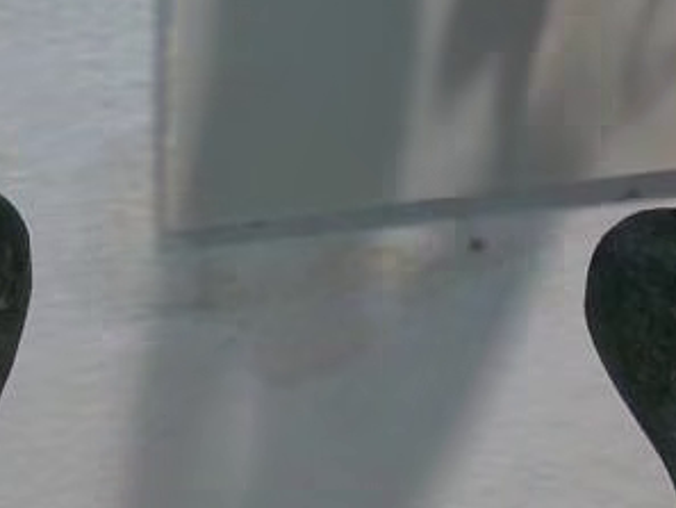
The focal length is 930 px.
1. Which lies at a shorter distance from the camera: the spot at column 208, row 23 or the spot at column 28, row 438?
the spot at column 208, row 23
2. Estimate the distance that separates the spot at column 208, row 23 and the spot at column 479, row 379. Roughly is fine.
151 mm
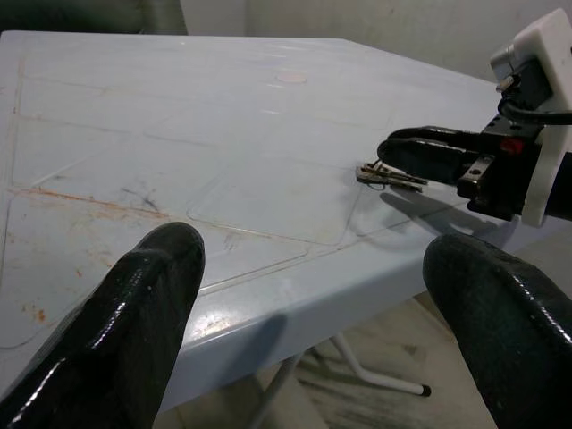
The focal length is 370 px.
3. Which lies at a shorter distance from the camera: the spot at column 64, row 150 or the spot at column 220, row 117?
the spot at column 64, row 150
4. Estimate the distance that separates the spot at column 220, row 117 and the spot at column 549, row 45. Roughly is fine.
297 mm
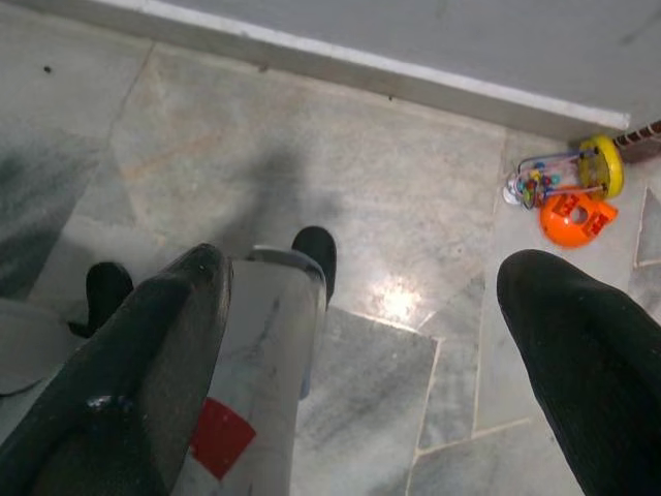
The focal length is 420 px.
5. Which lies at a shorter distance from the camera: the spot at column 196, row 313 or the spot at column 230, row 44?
the spot at column 196, row 313
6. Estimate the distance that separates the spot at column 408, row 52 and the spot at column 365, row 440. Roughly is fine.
543 mm
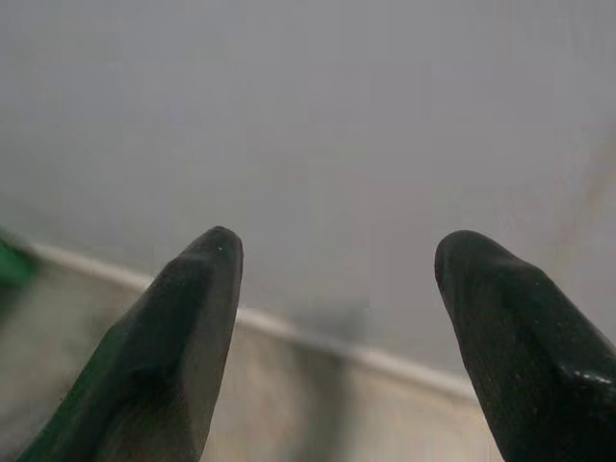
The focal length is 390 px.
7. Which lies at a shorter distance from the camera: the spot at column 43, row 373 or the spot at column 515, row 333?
the spot at column 515, row 333
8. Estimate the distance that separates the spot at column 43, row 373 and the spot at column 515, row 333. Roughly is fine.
1015 mm
